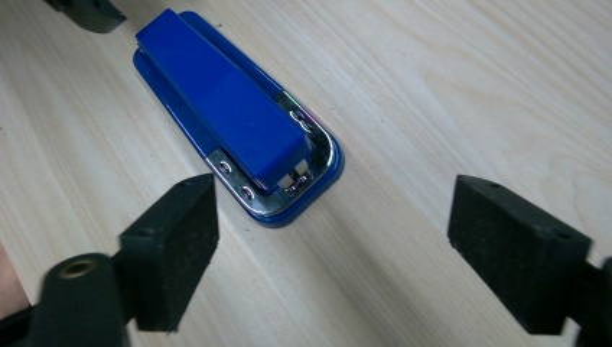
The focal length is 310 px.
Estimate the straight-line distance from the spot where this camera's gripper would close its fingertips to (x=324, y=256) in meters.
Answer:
0.053

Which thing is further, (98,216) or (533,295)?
(98,216)

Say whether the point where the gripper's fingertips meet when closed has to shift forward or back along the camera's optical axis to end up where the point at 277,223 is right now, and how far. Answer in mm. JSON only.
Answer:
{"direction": "forward", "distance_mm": 40}

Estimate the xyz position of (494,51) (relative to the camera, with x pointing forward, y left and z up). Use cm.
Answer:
(16.8, -10.2, 6.6)

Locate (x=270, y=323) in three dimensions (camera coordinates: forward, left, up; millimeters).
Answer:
(149, 17, -71)

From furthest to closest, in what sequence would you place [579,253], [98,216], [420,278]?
[98,216]
[420,278]
[579,253]

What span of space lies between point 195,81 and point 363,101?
89 mm

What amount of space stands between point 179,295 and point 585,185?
7.11 inches

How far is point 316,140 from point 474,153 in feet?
0.260

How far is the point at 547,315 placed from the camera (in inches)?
2.56

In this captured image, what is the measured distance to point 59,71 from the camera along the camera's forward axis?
0.195m

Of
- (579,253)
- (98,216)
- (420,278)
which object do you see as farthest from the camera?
(98,216)

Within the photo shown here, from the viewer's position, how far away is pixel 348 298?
0.148 m

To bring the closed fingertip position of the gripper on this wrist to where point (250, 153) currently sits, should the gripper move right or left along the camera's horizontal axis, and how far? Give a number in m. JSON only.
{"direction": "left", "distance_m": 0.027}

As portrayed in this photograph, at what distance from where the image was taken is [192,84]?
118 mm

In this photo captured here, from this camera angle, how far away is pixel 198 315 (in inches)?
6.04

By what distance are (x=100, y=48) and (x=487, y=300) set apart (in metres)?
0.257

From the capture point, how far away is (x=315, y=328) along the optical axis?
5.77 inches

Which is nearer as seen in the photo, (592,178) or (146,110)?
(592,178)

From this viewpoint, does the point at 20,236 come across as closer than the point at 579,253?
No

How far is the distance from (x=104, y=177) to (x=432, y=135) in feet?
0.591

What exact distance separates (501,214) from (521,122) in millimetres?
113

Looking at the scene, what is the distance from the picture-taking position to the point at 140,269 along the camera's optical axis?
0.213ft

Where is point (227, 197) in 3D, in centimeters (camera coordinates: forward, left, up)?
(16.6, 4.1, -1.3)

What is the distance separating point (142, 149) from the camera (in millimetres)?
177

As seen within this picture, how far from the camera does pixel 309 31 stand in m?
0.183

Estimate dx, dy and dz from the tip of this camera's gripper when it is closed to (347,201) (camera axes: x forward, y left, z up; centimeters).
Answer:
(4.6, -1.2, -0.8)
